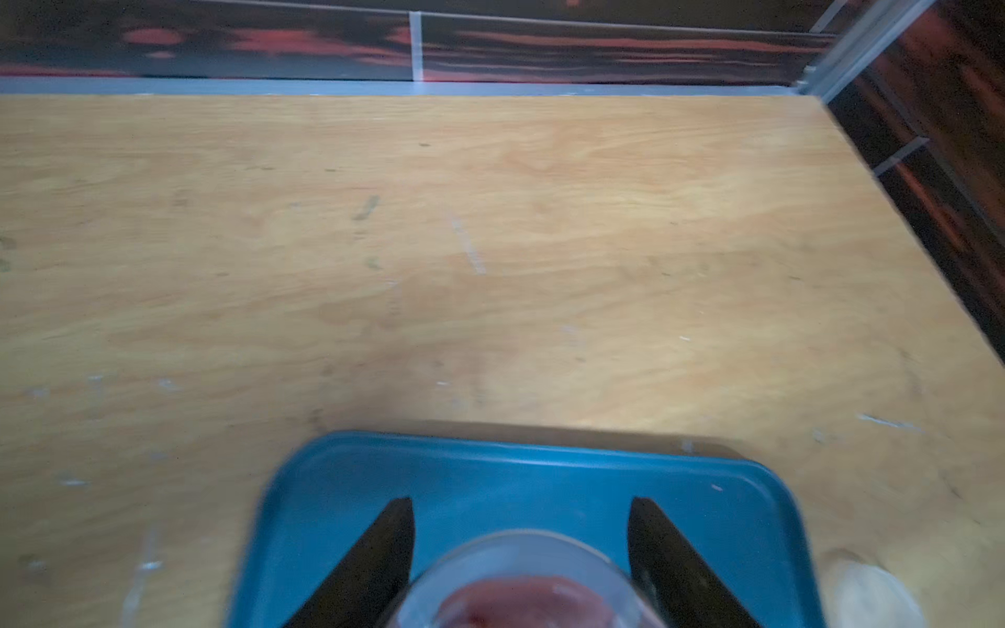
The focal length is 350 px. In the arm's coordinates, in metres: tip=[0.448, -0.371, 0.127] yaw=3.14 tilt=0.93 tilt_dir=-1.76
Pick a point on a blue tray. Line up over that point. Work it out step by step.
Blue tray: at (479, 489)
Where the gripper would land: (468, 507)
Error right in the picture ~ 0.006 m
Error up in the picture ~ 0.008 m
Picture right, in the arm's axes = (cos(yaw), sin(yaw)) = (cos(3.14), sin(3.14)) = (-1.000, 0.002)
Picture up, in the arm's axes = (-sin(yaw), cos(yaw)) = (-0.002, -1.000)
Move = error right * picture right + error up * picture up = 0.006 * (-1.000, 0.002) + 0.008 * (-0.002, -1.000) = (-0.006, -0.008) m
Goal = tip + move = (0.448, -0.371) + (-0.006, -0.008) = (0.442, -0.379) m
Length of the move = sqrt((-0.006)**2 + (-0.008)**2) = 0.010 m
Lined up to begin with (within 0.02 m)? 0.010 < 0.02, so yes
